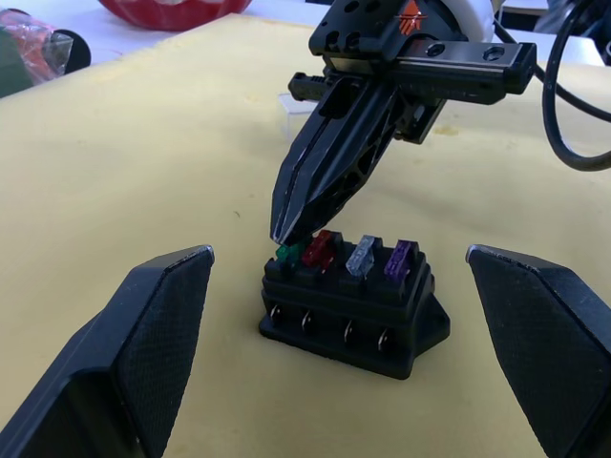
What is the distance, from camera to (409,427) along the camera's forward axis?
12.6 cm

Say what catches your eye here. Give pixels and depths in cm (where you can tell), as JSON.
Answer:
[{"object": "clear cover", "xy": [297, 104]}, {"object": "fuse box", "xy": [347, 310], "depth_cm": 14.1}]

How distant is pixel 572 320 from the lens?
0.064 meters

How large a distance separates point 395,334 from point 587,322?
0.081m

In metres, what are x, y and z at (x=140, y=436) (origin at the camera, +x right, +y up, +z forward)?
(-0.027, -0.035, 0.063)

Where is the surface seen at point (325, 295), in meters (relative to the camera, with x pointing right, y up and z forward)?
(0.008, -0.025, 0.140)

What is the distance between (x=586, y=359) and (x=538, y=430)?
0.80 inches

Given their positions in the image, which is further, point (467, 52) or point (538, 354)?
point (467, 52)

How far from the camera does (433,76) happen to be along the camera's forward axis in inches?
5.27

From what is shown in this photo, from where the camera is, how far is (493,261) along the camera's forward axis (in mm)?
91

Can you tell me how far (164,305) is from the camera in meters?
0.072

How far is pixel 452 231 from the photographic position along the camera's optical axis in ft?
0.668

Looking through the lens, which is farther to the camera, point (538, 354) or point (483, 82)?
point (483, 82)

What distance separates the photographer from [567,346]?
2.54 inches

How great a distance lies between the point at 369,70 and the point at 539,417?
0.125 meters

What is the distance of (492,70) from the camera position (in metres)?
0.124

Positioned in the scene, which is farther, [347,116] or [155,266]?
[347,116]

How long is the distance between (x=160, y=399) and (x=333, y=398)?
0.080 m
